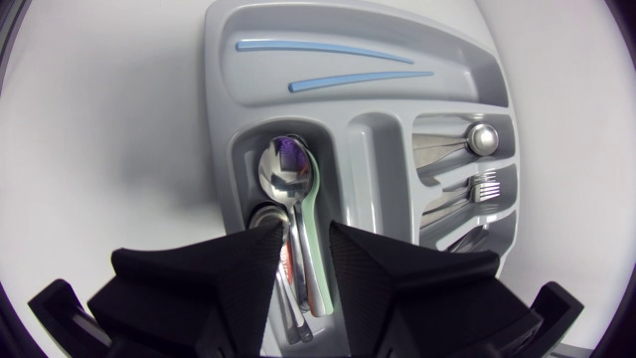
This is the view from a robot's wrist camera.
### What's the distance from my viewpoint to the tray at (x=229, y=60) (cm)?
14.1 centimetres

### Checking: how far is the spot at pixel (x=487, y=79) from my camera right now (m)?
0.231 metres

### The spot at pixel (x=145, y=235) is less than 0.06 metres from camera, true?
No

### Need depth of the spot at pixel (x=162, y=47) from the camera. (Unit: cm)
12.3 centimetres

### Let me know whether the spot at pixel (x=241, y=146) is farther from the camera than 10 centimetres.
Yes

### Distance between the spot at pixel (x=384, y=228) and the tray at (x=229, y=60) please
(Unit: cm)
17.1 centimetres

